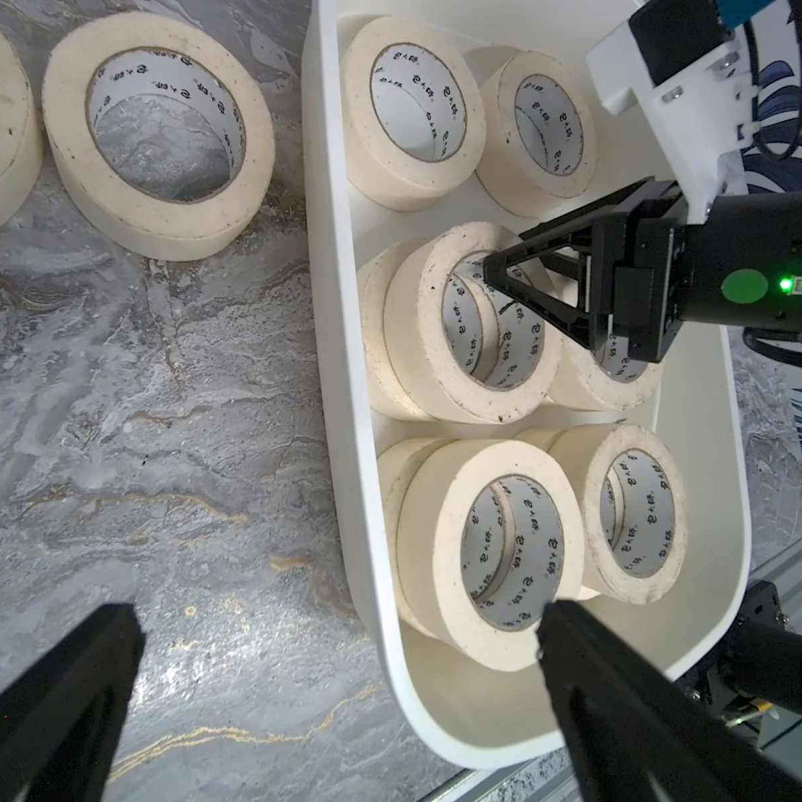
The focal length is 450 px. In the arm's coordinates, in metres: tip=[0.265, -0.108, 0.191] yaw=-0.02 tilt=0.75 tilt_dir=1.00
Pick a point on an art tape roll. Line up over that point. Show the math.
Art tape roll: at (627, 488)
Spot straight below the gripper: (203, 516)
Offset right in the picture: about 0.303 m
Offset up in the picture: about 0.005 m
Picture right, in the arm's axes = (cos(yaw), sin(yaw)) = (cos(-0.02), sin(-0.02)) = (1.000, -0.020)
Picture up, in the arm's axes = (-sin(yaw), cos(yaw)) = (0.020, 1.000)
Move = offset right * picture right + offset up * picture up = 0.303 * (1.000, -0.020) + 0.005 * (0.020, 1.000) = (0.303, -0.001) m
New position = tip + move = (0.265, -0.108) + (0.303, -0.001) = (0.568, -0.109) m
Distance to move = sqrt(0.303^2 + (-0.001)^2) = 0.303 m
Lined up to begin with (within 0.02 m)? 0.303 >= 0.02, so no
